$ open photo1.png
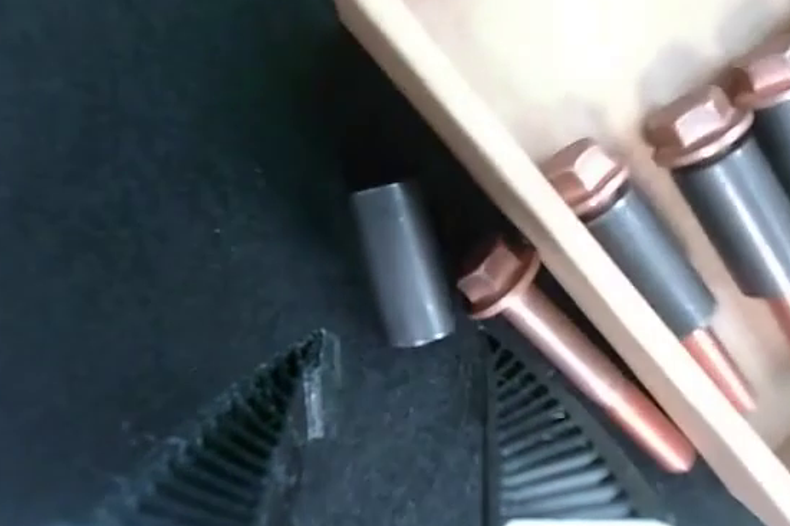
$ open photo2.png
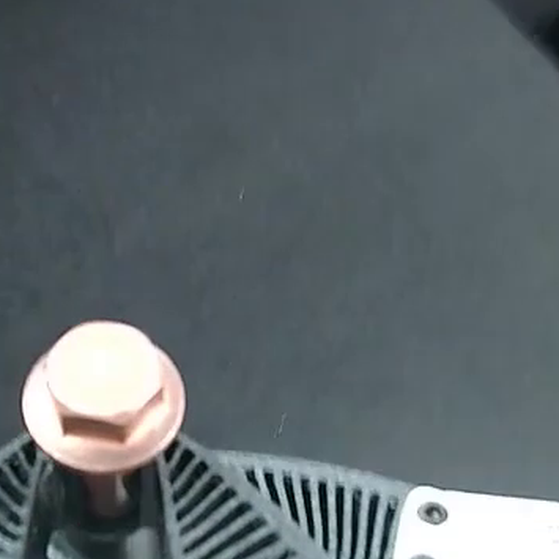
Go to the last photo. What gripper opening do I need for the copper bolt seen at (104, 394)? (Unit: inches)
0.9in

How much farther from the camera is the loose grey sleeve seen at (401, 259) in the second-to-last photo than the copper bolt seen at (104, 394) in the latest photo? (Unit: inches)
1.3in

